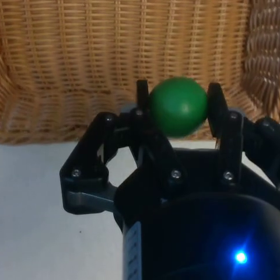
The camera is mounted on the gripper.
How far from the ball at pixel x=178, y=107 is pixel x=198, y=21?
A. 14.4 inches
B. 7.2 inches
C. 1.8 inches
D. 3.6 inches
B. 7.2 inches
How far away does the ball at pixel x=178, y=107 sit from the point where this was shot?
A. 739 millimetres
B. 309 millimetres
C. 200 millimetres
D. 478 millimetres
C. 200 millimetres
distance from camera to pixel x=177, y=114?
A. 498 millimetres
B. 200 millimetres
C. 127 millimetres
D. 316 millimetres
B. 200 millimetres
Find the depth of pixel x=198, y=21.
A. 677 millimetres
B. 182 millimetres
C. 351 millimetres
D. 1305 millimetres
C. 351 millimetres
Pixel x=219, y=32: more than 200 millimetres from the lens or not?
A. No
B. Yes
B. Yes
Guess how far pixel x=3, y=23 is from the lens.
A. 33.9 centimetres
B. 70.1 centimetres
A. 33.9 centimetres
